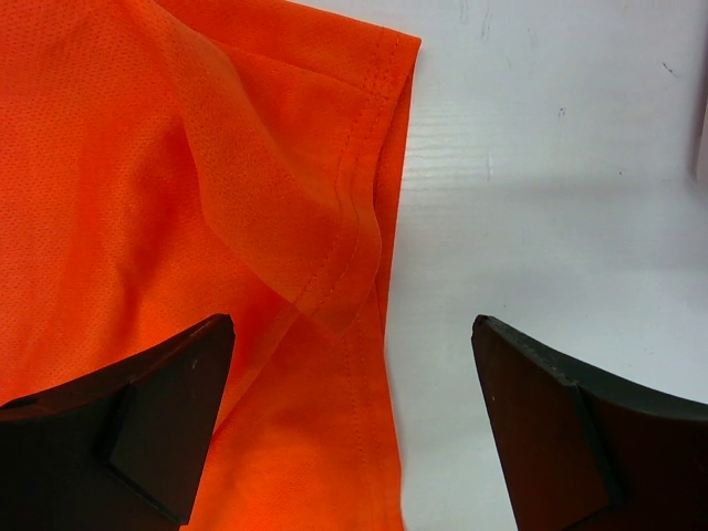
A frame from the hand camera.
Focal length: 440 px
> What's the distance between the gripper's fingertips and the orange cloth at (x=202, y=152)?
about 7.2 cm
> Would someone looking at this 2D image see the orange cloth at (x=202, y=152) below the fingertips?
no
